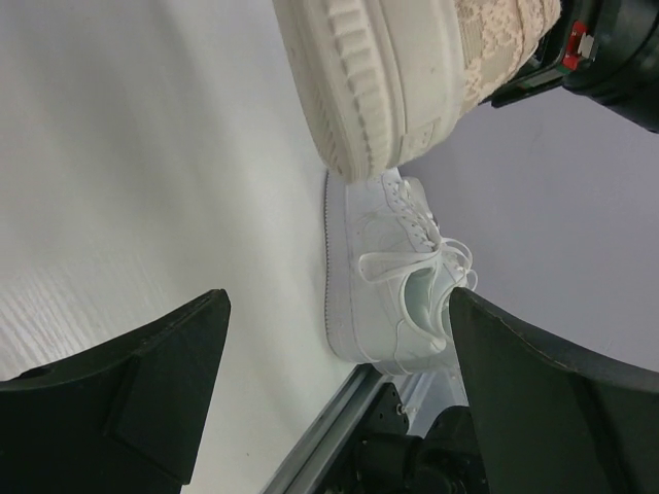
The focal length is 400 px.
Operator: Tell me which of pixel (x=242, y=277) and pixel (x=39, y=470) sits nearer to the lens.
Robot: pixel (x=39, y=470)
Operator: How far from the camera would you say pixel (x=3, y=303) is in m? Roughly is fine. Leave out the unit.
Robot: 0.21
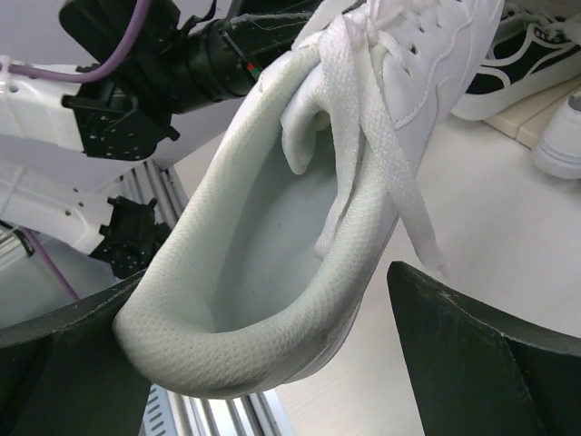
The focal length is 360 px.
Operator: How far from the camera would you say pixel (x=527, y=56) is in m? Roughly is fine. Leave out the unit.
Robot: 0.45
